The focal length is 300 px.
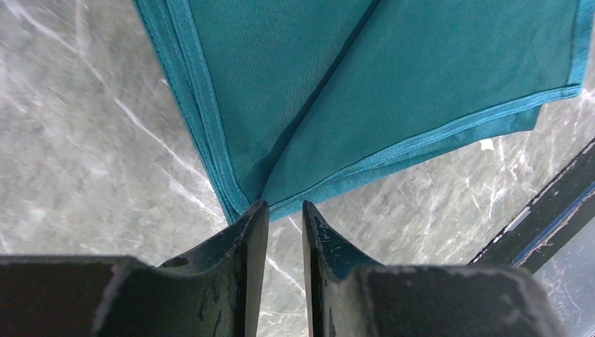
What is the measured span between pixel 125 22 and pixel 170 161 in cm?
6.7

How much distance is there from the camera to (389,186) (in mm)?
222

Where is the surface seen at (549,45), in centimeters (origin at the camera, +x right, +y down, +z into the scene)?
(17.2, -8.4, 20.3)

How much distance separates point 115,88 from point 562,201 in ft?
1.34

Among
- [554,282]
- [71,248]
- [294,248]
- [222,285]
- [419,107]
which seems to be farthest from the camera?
[554,282]

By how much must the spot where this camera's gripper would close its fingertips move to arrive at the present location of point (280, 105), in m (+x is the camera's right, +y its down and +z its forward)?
(-0.003, -0.052, 0.013)

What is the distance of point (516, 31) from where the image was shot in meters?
0.19

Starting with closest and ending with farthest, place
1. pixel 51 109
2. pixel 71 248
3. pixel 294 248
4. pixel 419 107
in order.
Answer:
pixel 51 109
pixel 71 248
pixel 419 107
pixel 294 248

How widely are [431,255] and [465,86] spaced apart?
0.524ft

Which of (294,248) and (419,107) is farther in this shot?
(294,248)

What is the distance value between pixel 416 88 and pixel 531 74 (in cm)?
9.5

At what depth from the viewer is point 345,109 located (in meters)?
0.17

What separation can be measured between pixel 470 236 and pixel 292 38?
0.835 ft

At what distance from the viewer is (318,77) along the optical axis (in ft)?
0.53

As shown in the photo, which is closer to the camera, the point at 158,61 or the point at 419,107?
the point at 158,61

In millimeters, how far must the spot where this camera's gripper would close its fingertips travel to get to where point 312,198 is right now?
47

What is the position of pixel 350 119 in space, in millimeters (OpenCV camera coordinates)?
(31, -30, 177)

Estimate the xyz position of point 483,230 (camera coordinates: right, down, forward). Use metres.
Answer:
(0.181, 0.059, 0.292)

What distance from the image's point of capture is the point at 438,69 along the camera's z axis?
184mm

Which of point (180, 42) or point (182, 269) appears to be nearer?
point (182, 269)

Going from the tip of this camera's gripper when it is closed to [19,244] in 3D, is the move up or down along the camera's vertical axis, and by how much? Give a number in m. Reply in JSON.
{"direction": "down", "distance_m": 0.020}

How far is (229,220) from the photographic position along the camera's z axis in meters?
0.18

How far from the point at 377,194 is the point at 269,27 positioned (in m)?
0.14

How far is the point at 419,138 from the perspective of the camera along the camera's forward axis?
19.9 cm

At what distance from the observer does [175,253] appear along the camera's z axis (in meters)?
0.19

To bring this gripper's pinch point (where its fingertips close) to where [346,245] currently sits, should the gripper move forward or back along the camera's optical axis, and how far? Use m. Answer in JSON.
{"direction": "back", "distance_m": 0.058}

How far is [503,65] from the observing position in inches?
7.81
